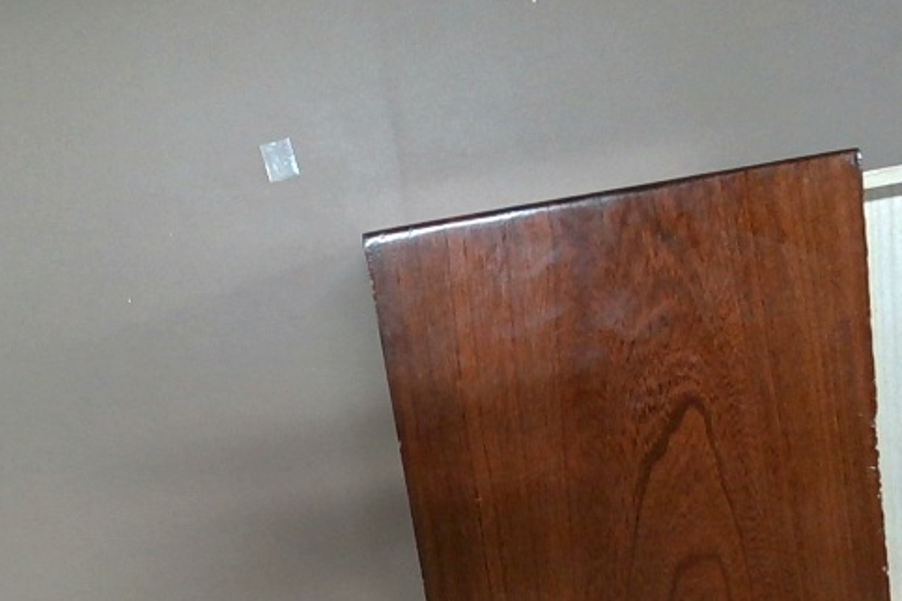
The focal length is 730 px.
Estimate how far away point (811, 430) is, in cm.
38.7
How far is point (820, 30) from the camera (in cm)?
55.1
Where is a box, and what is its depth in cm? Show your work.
Position in the image: (645, 463)
Edges: (416, 528), (874, 449)
Size in pixels = sqrt((874 - 416)**2 + (528 - 449)**2) = 465 px
Actual size ~ 25.1 cm
Distance = focal length * actual size / size in pixels = 730 * 25.1 / 465 = 39.4 cm
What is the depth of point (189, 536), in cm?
61.9
